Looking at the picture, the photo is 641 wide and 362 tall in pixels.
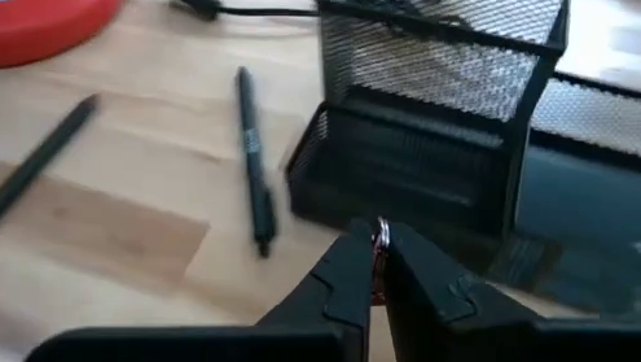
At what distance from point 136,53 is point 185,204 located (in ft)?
0.494

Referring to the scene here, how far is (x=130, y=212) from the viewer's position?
23.9cm

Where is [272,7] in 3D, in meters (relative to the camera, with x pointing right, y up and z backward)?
(-0.040, 0.147, -0.354)

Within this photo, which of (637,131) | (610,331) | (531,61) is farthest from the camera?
(637,131)

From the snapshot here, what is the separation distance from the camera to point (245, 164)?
0.256 meters

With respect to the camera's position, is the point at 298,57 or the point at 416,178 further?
the point at 298,57

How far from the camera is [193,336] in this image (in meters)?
0.037

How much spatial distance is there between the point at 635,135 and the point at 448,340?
27.7 cm

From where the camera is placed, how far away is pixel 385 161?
9.93 inches

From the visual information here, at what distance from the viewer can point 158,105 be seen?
0.288m

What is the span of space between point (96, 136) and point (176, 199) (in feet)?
0.257

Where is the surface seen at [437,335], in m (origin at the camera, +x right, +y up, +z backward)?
(0.017, -0.022, -0.061)

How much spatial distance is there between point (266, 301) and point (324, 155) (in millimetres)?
93

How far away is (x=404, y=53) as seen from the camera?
0.625 ft

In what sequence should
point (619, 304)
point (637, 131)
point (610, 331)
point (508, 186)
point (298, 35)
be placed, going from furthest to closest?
point (298, 35) → point (637, 131) → point (508, 186) → point (619, 304) → point (610, 331)

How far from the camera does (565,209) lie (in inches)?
9.07

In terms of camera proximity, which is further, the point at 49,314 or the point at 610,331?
the point at 49,314

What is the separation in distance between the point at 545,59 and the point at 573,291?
0.116m

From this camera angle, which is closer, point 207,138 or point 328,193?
point 328,193

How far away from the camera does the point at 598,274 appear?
0.208m

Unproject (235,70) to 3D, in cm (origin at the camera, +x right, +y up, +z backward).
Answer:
(-6.2, 8.0, -30.7)

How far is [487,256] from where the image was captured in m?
0.216

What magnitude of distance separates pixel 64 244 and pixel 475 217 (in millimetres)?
221
